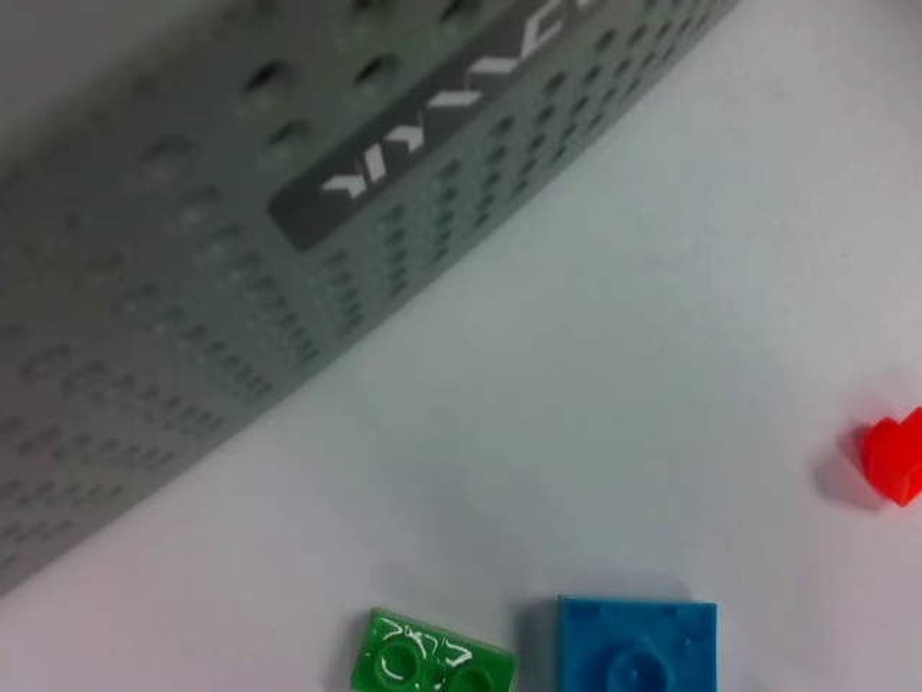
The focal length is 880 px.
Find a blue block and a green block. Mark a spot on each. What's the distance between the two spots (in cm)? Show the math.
Blue block: pixel (633, 648), depth ~ 18.2 cm
Green block: pixel (434, 663), depth ~ 17.9 cm
Gap across the image ~ 4.1 cm
Depth gap = 18.2 - 17.9 = 0.3 cm
Total distance = sqrt(gap across the image**2 + depth gap**2) = sqrt(4.1**2 + 0.3**2) = 4.1 cm
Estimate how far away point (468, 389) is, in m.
0.197
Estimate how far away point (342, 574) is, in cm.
18.9
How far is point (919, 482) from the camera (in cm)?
19.1
